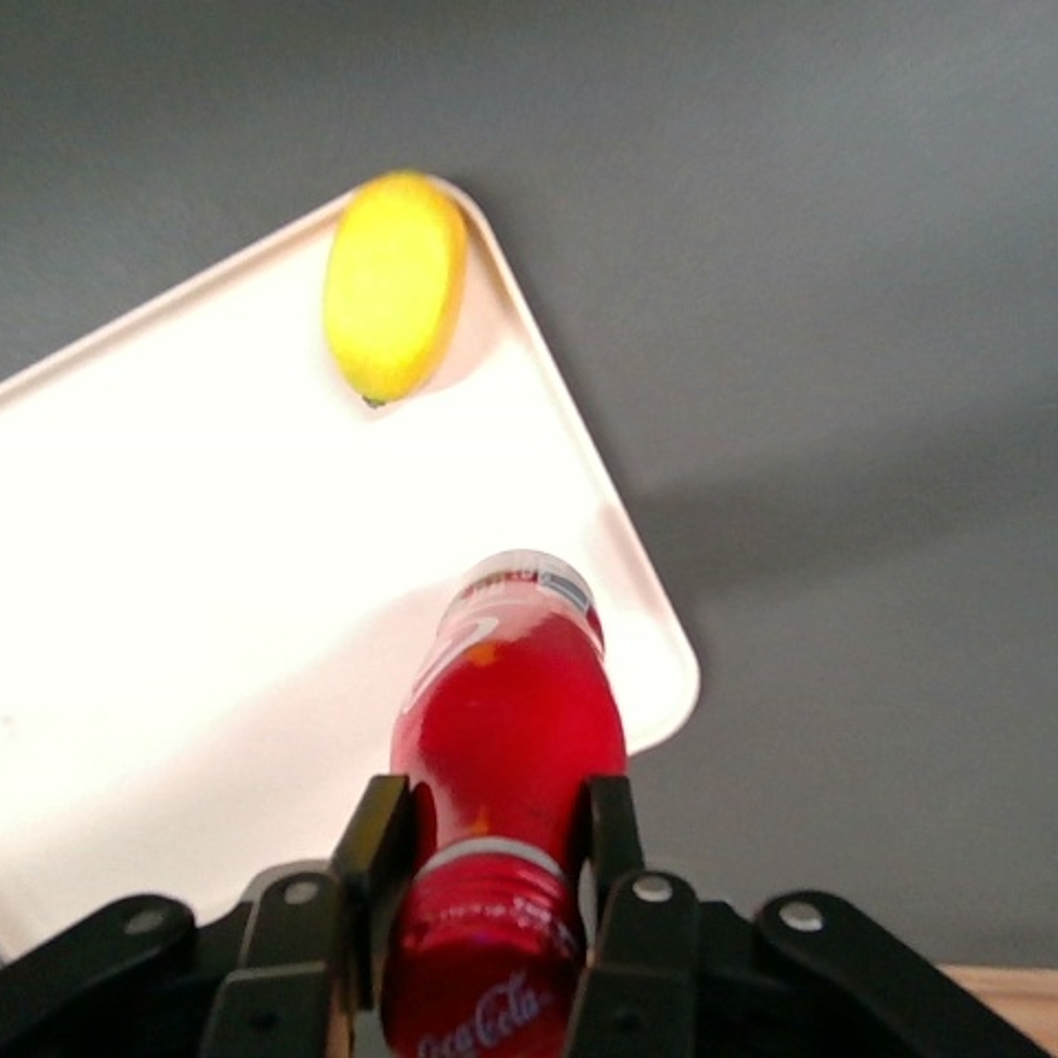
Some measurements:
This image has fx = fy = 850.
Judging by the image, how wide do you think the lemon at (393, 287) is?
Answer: 48mm wide.
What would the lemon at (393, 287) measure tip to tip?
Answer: Around 82mm, longest side.
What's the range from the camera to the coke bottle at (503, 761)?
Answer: It's about 144mm away.
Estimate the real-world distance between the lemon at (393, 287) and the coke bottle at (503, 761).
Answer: About 197mm.
